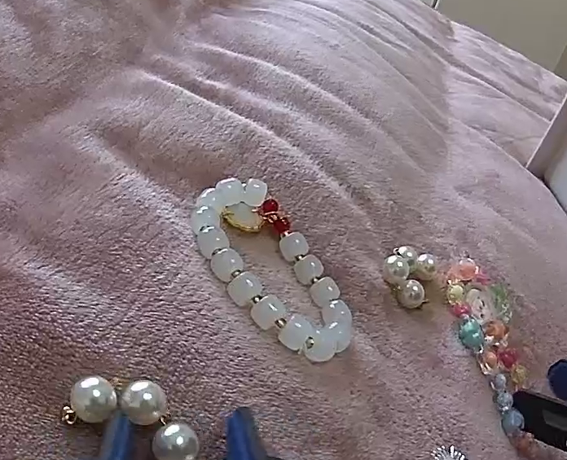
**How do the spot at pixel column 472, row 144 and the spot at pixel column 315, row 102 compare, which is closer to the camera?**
spot at pixel column 315, row 102

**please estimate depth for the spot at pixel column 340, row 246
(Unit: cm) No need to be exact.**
20

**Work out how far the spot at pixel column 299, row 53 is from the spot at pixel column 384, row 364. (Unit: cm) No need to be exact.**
21

